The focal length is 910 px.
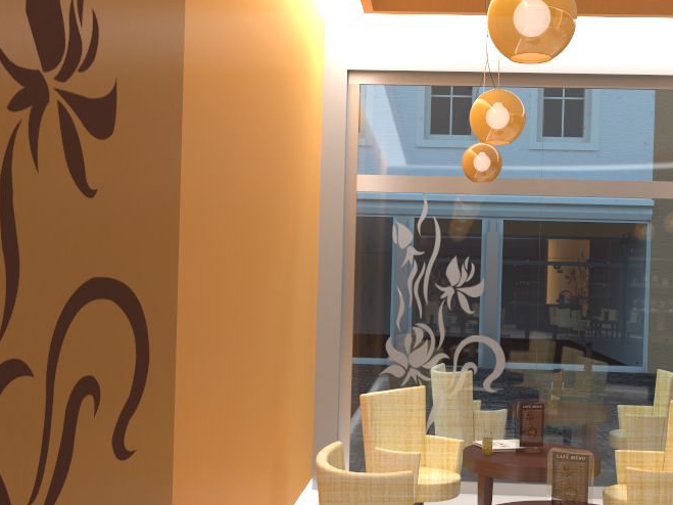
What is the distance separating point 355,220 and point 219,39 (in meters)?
3.61

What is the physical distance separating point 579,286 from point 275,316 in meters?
2.96

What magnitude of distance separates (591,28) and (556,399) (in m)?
3.07

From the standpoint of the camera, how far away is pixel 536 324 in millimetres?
7425

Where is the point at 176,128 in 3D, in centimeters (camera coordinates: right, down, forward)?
(-61, -47, 352)

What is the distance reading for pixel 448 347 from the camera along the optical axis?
295 inches

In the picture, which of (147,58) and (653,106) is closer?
(147,58)

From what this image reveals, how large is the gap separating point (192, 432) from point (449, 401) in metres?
4.01

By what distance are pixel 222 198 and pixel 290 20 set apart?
216 centimetres

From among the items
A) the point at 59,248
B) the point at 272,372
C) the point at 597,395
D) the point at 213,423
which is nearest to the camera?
the point at 59,248

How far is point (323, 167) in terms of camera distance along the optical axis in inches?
299

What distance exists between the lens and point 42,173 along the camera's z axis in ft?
7.78

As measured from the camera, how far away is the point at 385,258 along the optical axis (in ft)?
24.9

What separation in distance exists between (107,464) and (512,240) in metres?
5.16

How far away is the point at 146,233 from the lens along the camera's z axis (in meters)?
3.19

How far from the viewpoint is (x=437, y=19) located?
737cm

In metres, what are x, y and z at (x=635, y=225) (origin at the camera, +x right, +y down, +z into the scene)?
(2.47, -0.23, 7.36)

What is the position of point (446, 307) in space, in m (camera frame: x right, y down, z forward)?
(0.92, 0.46, 7.52)

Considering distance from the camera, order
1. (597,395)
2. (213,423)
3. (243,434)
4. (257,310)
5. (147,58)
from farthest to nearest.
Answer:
(597,395) > (257,310) > (243,434) > (213,423) > (147,58)

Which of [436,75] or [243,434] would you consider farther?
[436,75]

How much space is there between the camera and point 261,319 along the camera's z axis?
5.25 meters

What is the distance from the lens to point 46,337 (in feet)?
7.89

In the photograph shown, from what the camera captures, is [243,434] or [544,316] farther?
[544,316]
